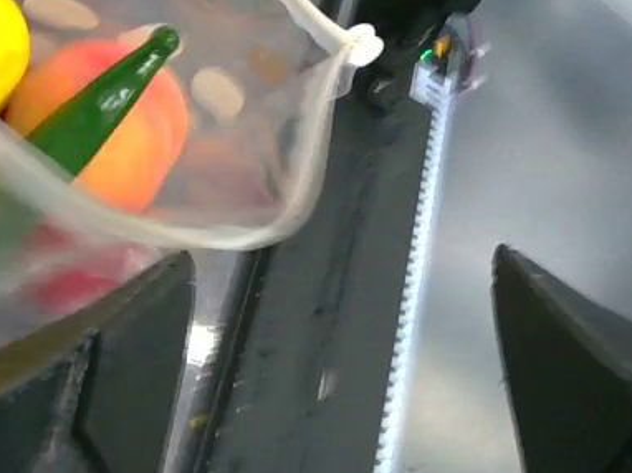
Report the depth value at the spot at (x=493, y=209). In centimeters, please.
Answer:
58.5
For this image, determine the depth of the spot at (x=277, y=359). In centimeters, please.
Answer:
43.7
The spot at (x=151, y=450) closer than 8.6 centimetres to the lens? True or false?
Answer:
false
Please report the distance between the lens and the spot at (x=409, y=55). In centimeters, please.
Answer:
55.1
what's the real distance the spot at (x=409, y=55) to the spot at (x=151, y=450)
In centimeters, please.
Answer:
48.3
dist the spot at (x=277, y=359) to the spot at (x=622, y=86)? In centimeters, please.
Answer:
58.4
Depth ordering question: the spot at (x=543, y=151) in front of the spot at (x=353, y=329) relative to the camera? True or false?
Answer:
false
